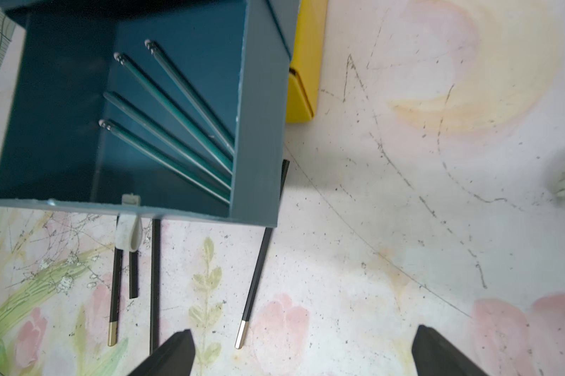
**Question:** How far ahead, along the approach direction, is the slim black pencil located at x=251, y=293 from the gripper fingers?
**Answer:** 4.3 in.

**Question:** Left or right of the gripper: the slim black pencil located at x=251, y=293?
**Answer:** Left.

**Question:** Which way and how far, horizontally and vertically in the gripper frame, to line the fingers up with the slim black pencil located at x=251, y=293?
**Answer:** Left: 2.0 in / down: 3.4 in.

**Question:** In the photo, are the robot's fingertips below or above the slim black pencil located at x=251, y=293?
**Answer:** Below.

